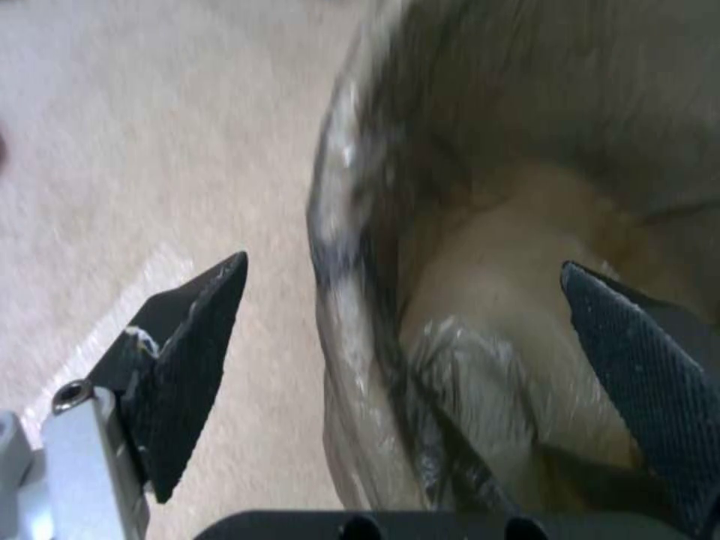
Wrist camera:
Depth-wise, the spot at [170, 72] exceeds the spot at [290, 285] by 5 inches.
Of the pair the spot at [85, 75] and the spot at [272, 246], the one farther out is the spot at [85, 75].
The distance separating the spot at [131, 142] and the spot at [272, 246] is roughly 9 inches.
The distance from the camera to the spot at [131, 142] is 18 inches.
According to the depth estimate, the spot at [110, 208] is 17 inches from the camera.
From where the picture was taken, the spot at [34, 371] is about 14 inches away.
